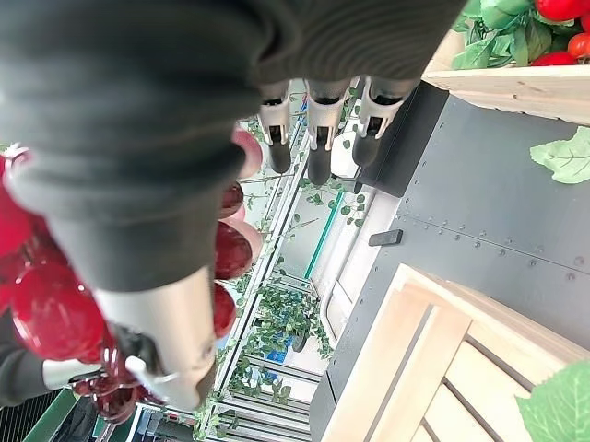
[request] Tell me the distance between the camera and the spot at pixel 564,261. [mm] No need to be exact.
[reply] 327
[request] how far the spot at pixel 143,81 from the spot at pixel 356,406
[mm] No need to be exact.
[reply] 464
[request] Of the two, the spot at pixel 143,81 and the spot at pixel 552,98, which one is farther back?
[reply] spot at pixel 552,98
